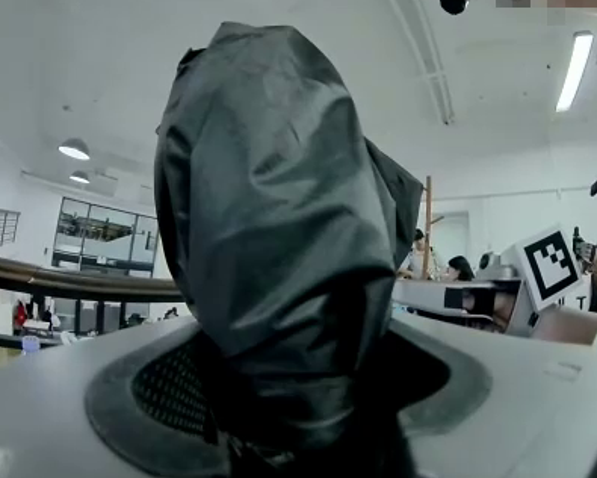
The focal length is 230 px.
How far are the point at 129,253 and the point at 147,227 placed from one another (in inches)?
37.08

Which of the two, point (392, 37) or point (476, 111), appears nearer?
point (392, 37)

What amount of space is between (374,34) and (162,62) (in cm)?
289.1

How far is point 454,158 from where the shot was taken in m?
3.127

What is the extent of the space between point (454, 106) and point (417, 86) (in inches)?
30.20

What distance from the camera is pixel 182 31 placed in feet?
6.282

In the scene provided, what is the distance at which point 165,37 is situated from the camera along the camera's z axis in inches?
76.83

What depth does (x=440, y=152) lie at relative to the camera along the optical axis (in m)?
3.249

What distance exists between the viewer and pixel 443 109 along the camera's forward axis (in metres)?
2.833

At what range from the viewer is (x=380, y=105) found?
128.50 inches

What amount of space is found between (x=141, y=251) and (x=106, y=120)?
404.3 cm

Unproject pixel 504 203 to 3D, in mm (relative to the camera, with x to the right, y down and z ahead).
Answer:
(3149, -427, 2794)

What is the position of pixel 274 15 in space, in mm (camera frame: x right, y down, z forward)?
(-264, -2459, 1809)

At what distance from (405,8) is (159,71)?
11.029ft

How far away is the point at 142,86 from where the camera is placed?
272.9cm

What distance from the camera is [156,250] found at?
6.540m

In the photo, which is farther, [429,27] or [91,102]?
[91,102]

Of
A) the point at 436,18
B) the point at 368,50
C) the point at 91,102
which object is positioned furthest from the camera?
the point at 91,102

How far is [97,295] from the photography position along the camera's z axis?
0.543 metres

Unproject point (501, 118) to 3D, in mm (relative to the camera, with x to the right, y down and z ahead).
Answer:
(3292, -1789, 2633)

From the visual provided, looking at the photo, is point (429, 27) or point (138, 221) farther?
point (138, 221)

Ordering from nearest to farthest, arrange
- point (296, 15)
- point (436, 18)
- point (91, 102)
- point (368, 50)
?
point (436, 18)
point (296, 15)
point (368, 50)
point (91, 102)

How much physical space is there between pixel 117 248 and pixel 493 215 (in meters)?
8.673
